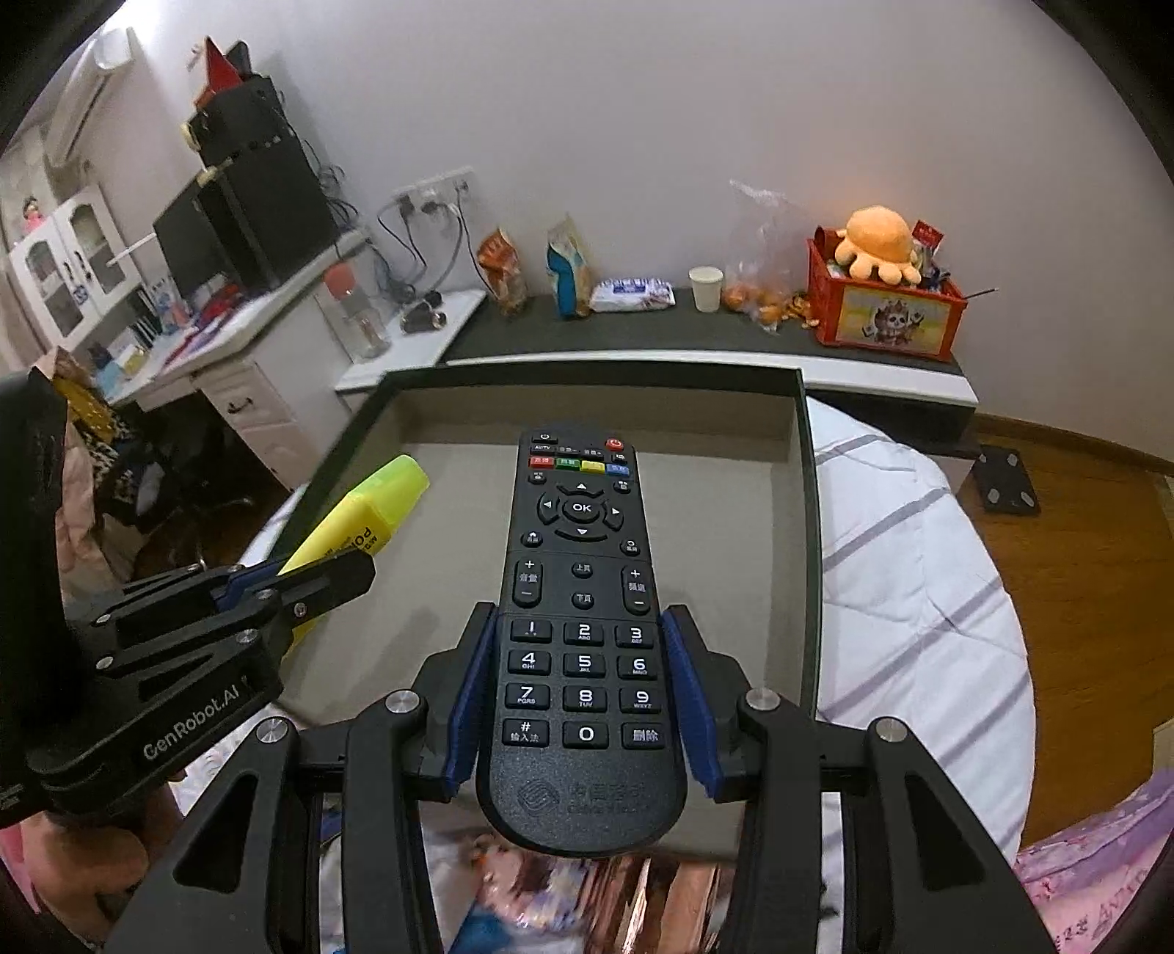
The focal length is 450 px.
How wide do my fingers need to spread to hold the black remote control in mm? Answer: About 41 millimetres
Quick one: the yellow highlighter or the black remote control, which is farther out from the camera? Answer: The yellow highlighter
